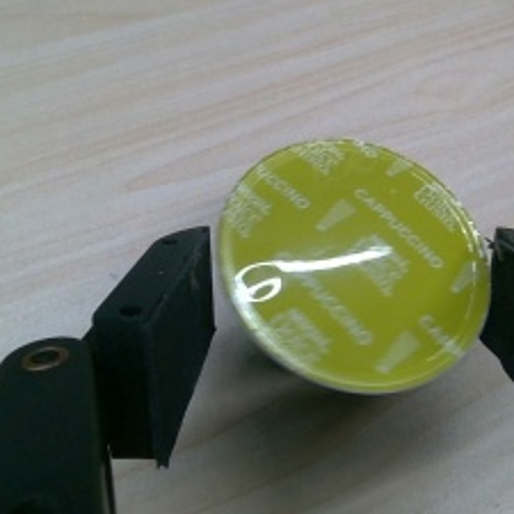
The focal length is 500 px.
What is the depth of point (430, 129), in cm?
15.3
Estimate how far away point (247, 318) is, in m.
0.08
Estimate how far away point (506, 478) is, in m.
0.11
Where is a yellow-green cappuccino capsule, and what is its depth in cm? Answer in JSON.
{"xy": [352, 252], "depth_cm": 8.2}
